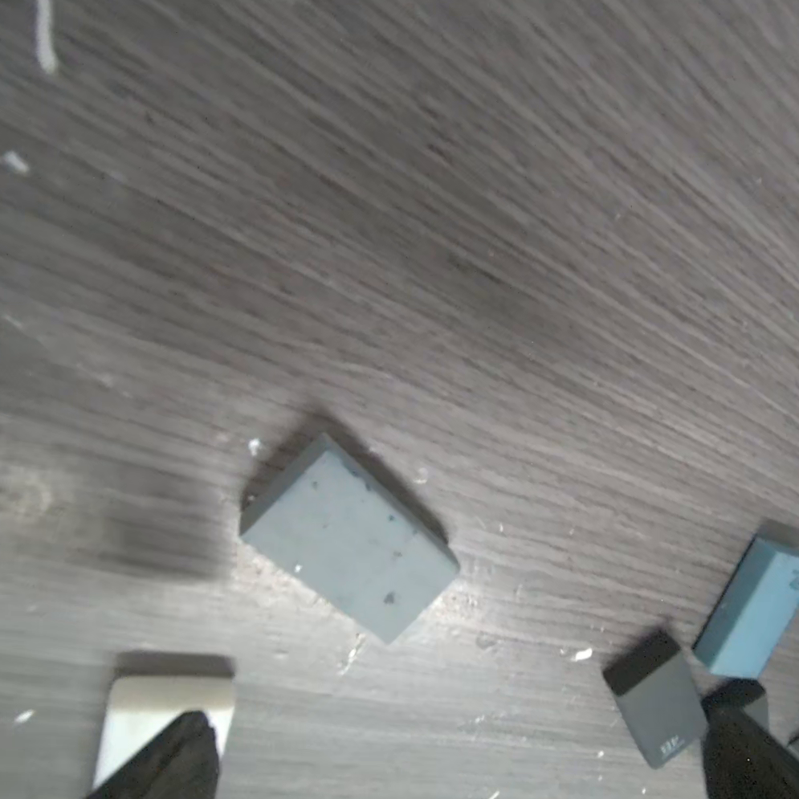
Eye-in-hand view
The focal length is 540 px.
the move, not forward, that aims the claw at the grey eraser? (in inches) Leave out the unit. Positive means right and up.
(-0.8, 0.8)
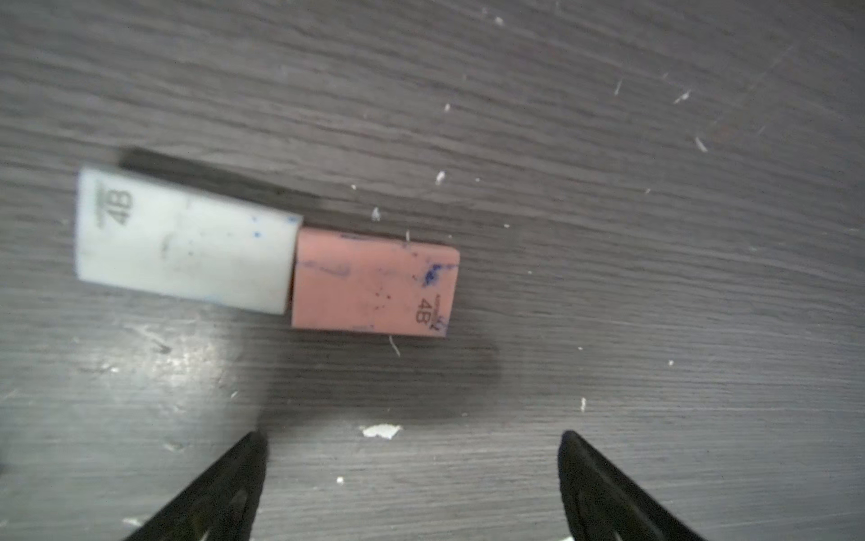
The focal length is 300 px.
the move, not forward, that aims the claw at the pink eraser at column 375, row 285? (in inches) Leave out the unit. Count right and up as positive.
(-0.5, 1.9)
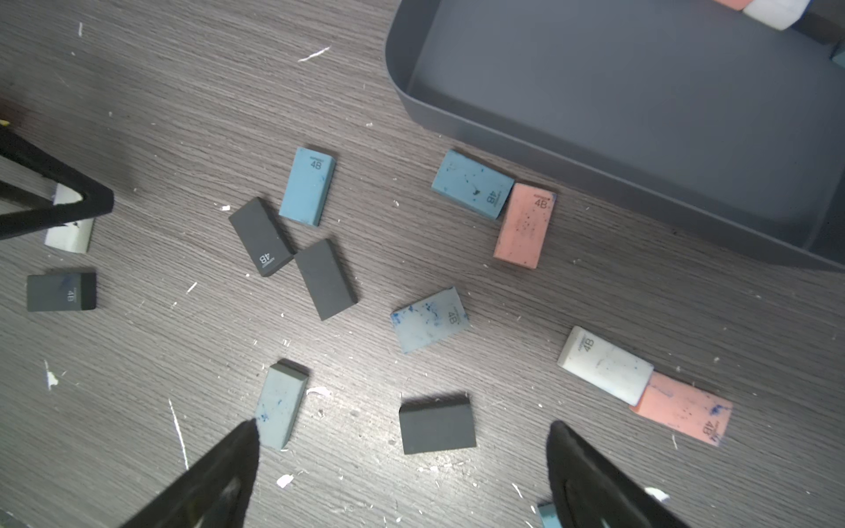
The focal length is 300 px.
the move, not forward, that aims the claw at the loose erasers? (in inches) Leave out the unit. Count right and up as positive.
(-2.7, 1.7)
